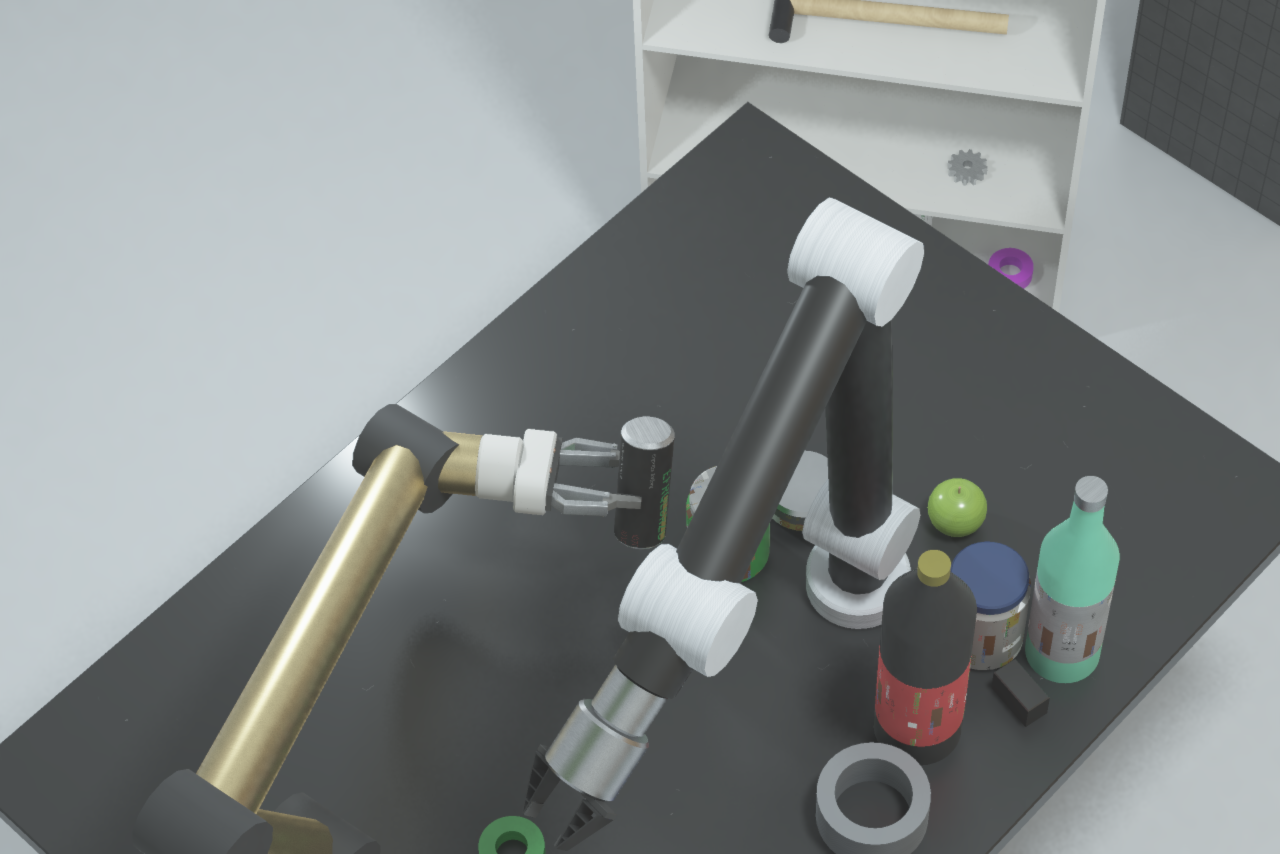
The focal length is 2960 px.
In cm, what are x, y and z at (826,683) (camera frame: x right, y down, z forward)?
(18.9, 26.0, 300.3)

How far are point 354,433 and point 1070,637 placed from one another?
133.7 cm

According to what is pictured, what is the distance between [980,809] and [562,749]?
57.6cm

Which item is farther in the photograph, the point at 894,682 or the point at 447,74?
the point at 447,74

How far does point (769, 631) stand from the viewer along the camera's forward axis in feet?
9.971

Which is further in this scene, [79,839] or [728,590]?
[79,839]

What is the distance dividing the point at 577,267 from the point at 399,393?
2.461ft

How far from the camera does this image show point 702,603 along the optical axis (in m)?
2.473

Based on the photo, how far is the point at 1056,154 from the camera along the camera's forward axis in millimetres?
3872

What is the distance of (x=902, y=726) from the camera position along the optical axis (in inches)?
113.83

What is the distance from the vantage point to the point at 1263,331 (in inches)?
158.34

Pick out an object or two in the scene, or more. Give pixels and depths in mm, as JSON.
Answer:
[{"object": "jar", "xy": [995, 601], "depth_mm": 2910}]

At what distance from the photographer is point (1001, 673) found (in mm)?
2965

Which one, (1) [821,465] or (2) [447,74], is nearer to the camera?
(1) [821,465]

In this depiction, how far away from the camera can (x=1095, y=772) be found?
3.653m

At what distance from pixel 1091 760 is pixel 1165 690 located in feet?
0.459

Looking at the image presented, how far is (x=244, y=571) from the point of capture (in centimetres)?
309.7

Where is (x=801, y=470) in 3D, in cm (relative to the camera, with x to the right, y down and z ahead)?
(16.9, 4.6, 310.7)
